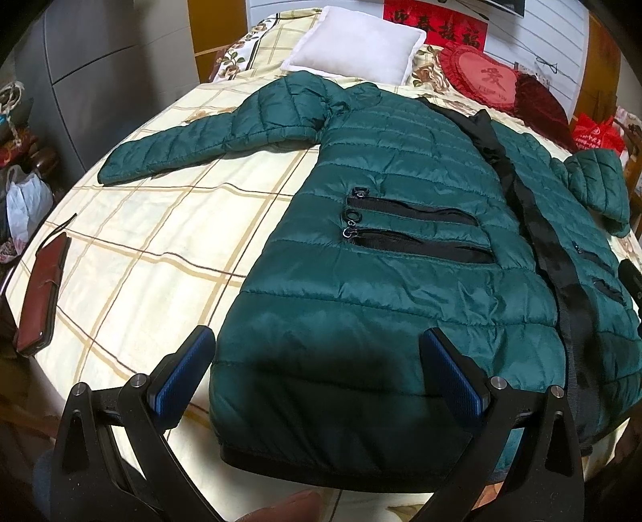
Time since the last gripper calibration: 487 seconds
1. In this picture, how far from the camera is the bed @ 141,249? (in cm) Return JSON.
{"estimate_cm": 18.2}
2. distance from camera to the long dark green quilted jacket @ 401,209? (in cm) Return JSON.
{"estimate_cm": 16.8}
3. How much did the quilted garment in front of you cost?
Can't tell from the photo.
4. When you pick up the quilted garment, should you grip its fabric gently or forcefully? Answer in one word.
Gently
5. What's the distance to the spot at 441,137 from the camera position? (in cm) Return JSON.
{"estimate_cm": 24.8}
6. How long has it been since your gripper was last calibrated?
487 seconds
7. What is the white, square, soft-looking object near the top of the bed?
It is a white pillow.
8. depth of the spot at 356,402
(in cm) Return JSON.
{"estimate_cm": 9.0}
